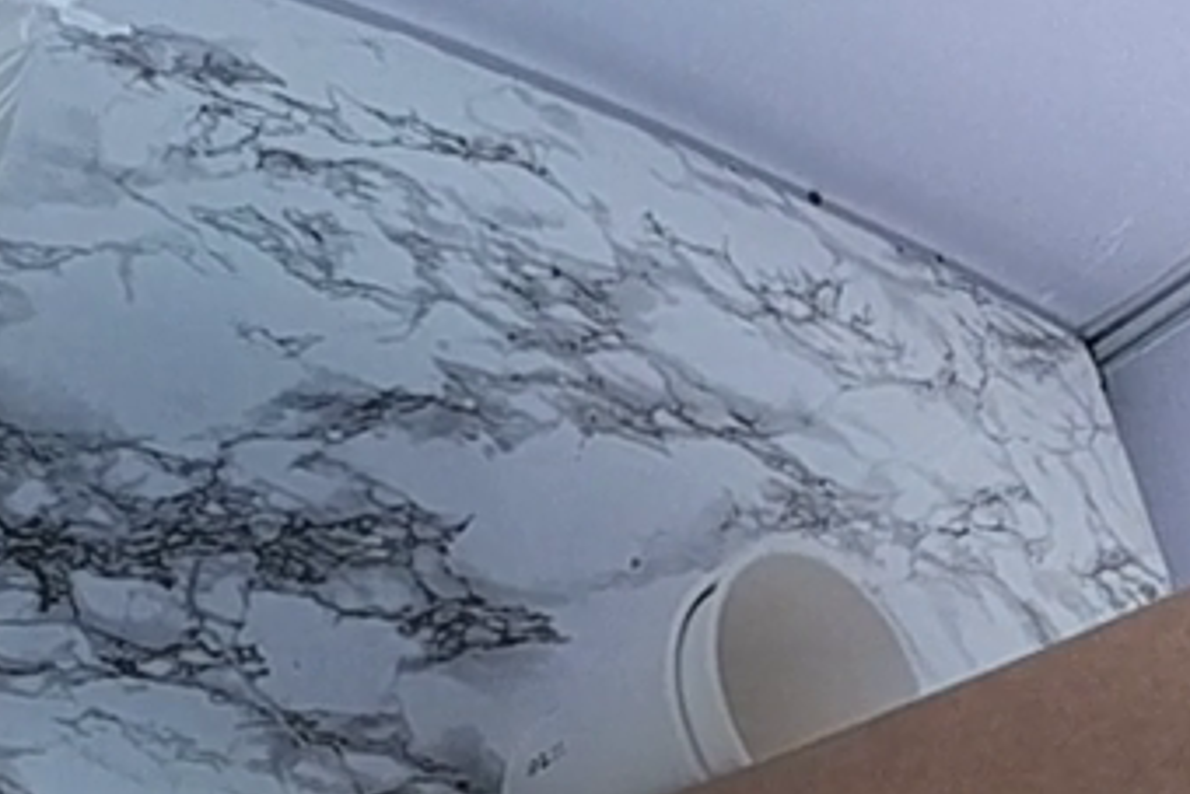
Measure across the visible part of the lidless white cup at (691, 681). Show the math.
True size ≈ 13.0 cm
Opposite edges: (517, 753), (879, 605)
Size in pixels = sqrt((879 - 517)^2 + (753 - 605)^2) = 391 px
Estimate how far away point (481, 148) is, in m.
0.550
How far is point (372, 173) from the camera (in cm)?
50.4
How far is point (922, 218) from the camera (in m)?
0.771
